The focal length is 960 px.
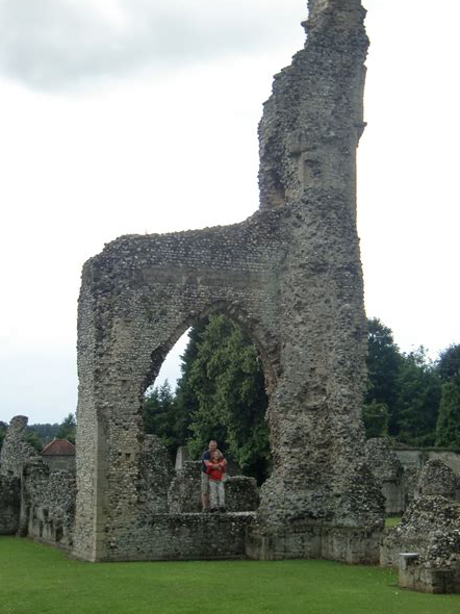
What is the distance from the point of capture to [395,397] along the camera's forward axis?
205 feet

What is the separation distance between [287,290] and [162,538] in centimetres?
537

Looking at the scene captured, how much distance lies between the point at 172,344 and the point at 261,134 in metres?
5.37

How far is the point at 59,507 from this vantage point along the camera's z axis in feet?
65.4

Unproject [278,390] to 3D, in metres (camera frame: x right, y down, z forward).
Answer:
(0.95, 1.64, 18.72)

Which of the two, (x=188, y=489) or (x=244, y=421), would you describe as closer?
(x=188, y=489)

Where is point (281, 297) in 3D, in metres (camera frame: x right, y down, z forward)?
(1.03, -0.20, 19.08)

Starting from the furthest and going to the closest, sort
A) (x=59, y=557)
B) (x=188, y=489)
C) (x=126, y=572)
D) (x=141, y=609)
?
(x=188, y=489) → (x=59, y=557) → (x=126, y=572) → (x=141, y=609)

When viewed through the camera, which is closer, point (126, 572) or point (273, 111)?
point (126, 572)

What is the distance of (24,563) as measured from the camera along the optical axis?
53.5ft

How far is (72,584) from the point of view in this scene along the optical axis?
13116 mm

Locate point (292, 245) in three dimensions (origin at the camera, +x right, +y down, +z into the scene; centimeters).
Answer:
(126, -124, 1915)

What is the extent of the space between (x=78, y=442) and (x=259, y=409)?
17497 millimetres

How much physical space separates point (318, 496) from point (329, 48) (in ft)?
29.8

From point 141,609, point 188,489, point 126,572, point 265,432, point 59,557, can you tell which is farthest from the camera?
point 265,432

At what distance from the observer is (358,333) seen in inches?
733

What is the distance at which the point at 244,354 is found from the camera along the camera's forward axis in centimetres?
3525

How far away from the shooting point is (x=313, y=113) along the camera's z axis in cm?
1935

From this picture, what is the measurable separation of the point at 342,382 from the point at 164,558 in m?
4.68

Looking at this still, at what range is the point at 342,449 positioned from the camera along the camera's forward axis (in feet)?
59.4

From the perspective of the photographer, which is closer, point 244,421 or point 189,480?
point 189,480

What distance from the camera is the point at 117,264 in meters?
17.5

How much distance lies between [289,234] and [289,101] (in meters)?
2.76
